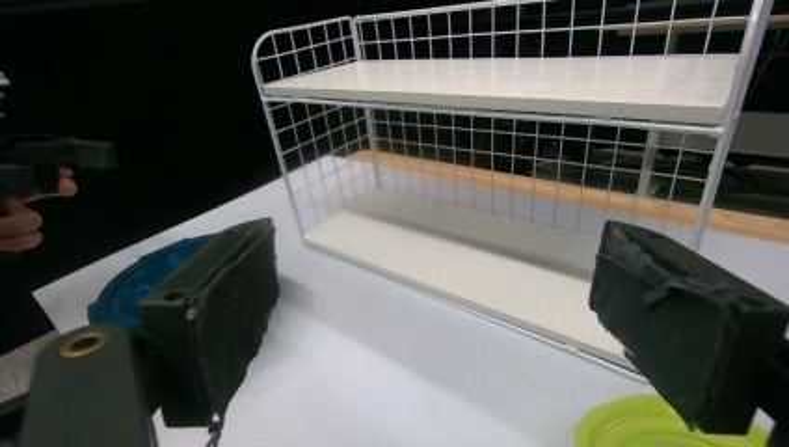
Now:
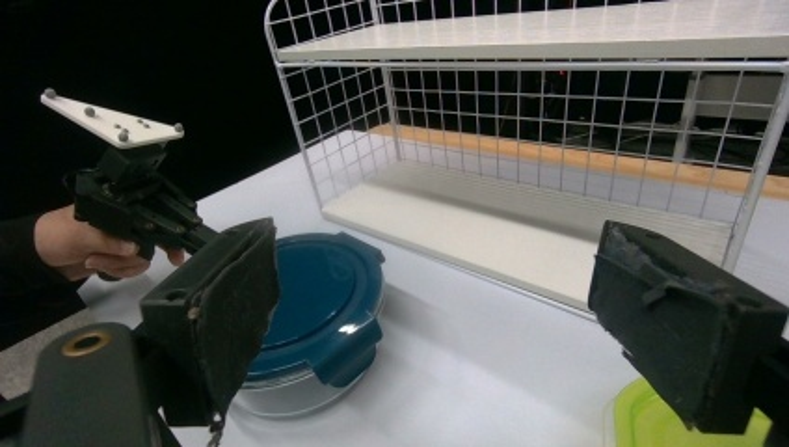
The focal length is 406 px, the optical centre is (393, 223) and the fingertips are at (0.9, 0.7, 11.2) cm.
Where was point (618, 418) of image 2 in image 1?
[579, 443]
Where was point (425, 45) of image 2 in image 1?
[405, 90]
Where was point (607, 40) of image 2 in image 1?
[569, 97]
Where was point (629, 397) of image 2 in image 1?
[589, 425]
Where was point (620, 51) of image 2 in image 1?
[581, 108]
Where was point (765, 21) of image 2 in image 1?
[699, 89]
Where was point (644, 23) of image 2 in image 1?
[602, 81]
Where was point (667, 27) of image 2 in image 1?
[620, 87]
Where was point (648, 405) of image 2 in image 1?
[605, 432]
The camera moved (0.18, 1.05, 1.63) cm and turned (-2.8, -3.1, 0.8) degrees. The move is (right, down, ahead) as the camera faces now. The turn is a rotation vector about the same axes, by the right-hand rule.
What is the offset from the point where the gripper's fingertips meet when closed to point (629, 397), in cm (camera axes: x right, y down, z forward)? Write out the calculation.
Match in image 1: (589, 425)
Lens distortion: small, but the shift is too small to rely on once the turn is undone
Depth ≈ 18.7 cm
Right of the camera ≈ 11.0 cm
Down from the camera ≈ 8.1 cm
Offset = (right, down, depth) − fingertips = (11.0, 8.1, 18.7) − (0.9, 0.7, 11.2) = (10.1, 7.4, 7.5) cm
Between the fingers? no
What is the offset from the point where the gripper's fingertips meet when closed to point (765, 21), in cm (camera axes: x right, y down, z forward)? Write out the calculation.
Match in image 1: (699, 89)
Lens distortion: small
With the camera's turn undone = (699, 89) rotated by (2.8, 3.1, -0.8) degrees = (739, 55)
Shift in y = 55 − 21 = 34 px
Pixels from centre = 55 − 223 = -168 px
Depth = (focal length × move down − pixels from centre × move ahead) / shift = (406 × 1.05 − (-168) × 1.63) / 34 = (426.3 − (-273.84)) / 34 = 700.14 / 34 = 20.6 cm
Right of the camera = (x − centre x) × depth / focal length = (765 − 393) × 20.6 / 406 = 18.9 cm
Down from the camera = (y − centre y) × depth / focal length = (21 − 223) × 20.6 / 406 = -10.2 cm
Offset = (right, down, depth) − fingertips = (18.9, -10.2, 20.6) − (0.9, 0.7, 11.2) = (18.0, -10.9, 9.4) cm
Between the fingers? no
